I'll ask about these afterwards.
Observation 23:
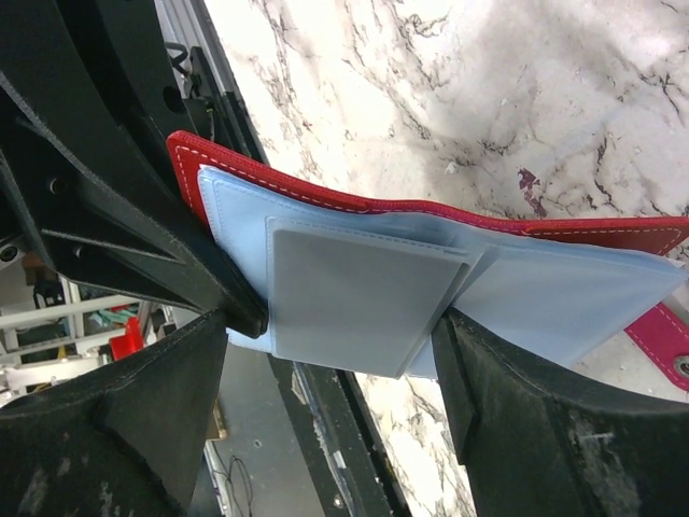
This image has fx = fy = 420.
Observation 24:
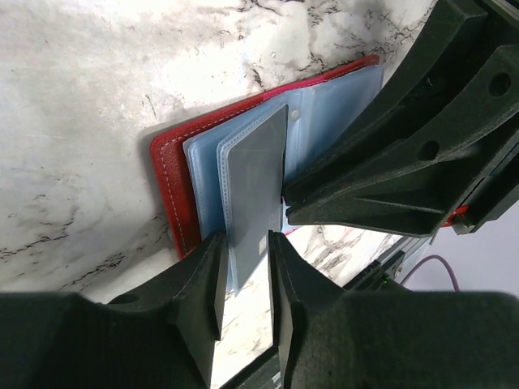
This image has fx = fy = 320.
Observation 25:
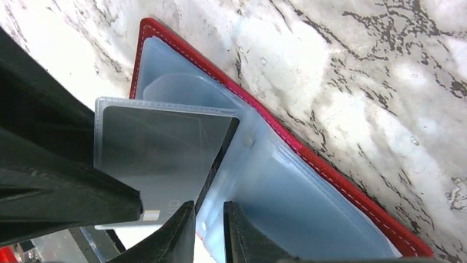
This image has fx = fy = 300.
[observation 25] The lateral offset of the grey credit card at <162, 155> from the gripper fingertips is 0.02 meters left.
